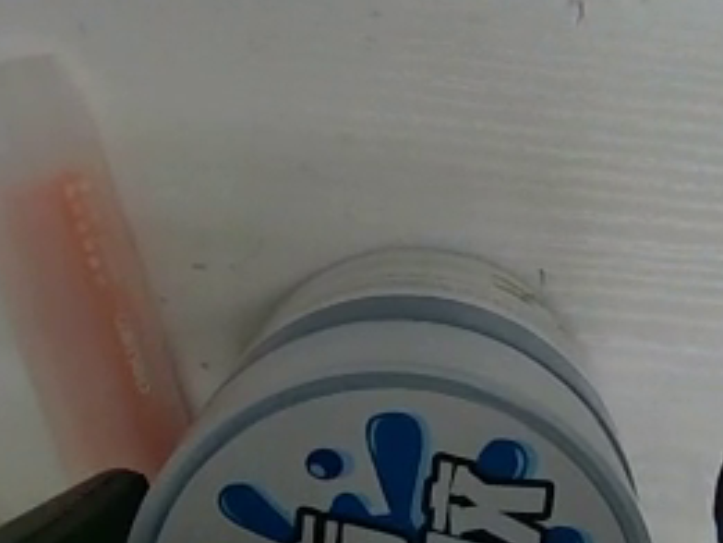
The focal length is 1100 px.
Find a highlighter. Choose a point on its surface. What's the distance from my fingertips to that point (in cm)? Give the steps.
Where the fingertips would meet: at (431, 490), depth ≈ 14.9 cm
Highlighter: at (12, 117), depth ≈ 17.8 cm
Forward = object depth − fingertip depth = 17.8 − 14.9 = 2.9 cm
Right of the fingertips ≈ -6.9 cm
Down from the fingertips ≈ -5.7 cm
Distance = √(forward² + right² + down²) = √(2.9² + (-6.9)² + (-5.7)²) = 9.4 cm
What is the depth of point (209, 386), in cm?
19.0
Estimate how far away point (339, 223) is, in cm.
18.4
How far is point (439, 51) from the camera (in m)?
0.176
